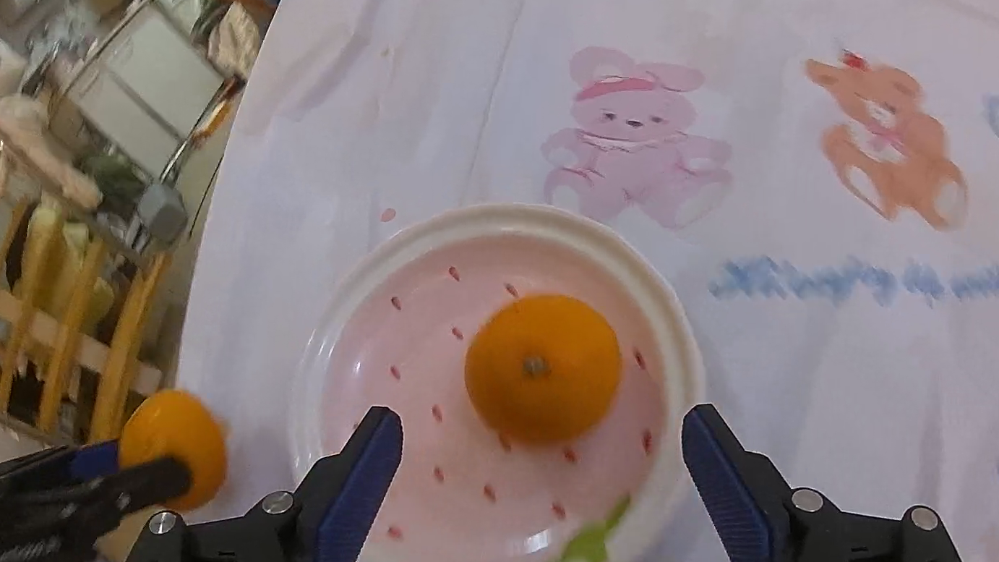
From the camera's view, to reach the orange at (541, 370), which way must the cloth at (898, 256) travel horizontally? Left
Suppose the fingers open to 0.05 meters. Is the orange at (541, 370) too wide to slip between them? Yes
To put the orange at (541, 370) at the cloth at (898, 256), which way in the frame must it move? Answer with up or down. Up
